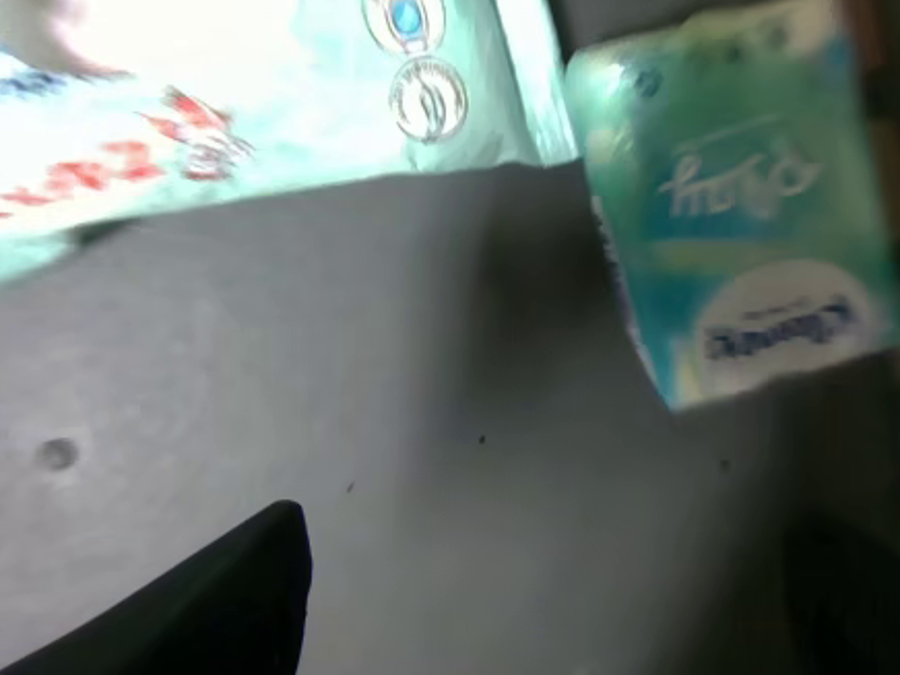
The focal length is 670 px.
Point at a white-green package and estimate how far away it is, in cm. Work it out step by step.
Location: (713, 104)
Endpoints: (695, 17), (783, 374)
Apparent span = √((783 − 695)² + (374 − 17)²) = 368 px
Real span ≈ 7.2 cm
Depth = focal length × real span ÷ apparent span = 670 × 7.2 ÷ 368 = 13.1 cm
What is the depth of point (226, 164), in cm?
11.2
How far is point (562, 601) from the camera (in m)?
0.163
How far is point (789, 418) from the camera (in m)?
0.168
